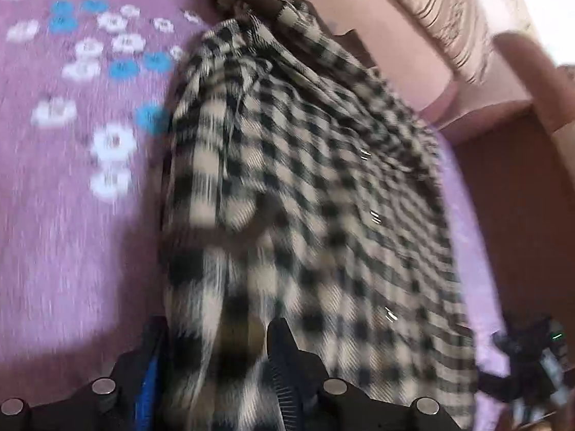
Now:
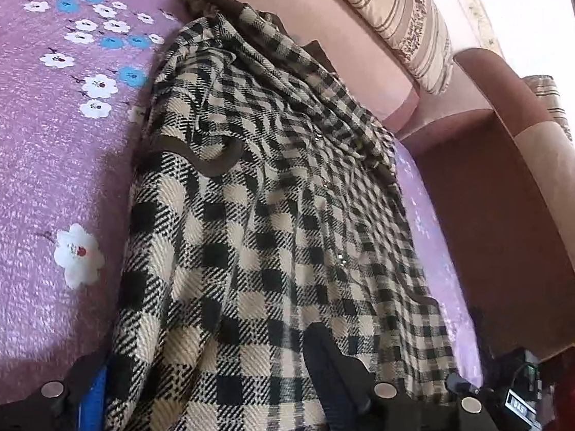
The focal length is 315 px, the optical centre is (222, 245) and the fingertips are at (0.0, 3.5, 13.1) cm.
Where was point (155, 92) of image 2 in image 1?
[175, 134]
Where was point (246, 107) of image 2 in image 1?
[284, 141]
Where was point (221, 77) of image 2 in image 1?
[256, 90]
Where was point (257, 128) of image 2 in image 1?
[295, 174]
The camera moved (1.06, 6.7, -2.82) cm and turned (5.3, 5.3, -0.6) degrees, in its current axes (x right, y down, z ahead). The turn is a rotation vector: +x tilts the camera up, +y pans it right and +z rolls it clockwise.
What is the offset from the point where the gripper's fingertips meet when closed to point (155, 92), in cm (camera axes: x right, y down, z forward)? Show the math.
Match in image 1: (175, 134)
Lens distortion: too large to triangulate
Depth ≈ 19.7 cm
Right of the camera ≈ -4.6 cm
Down from the camera ≈ -10.6 cm
Offset = (right, down, depth) − fingertips = (-4.6, -10.6, 19.7) − (0.0, 3.5, 13.1) = (-4.6, -14.1, 6.6) cm
Between the fingers? no
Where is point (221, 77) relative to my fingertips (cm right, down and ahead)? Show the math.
Match in image 1: (256, 90)
Lens distortion: too large to triangulate
Depth ≈ 26.4 cm
Right of the camera ≈ -0.1 cm
Down from the camera ≈ -15.7 cm
Offset = (right, down, depth) − fingertips = (-0.1, -15.7, 26.4) − (0.0, 3.5, 13.1) = (-0.1, -19.2, 13.3) cm
Between the fingers? no
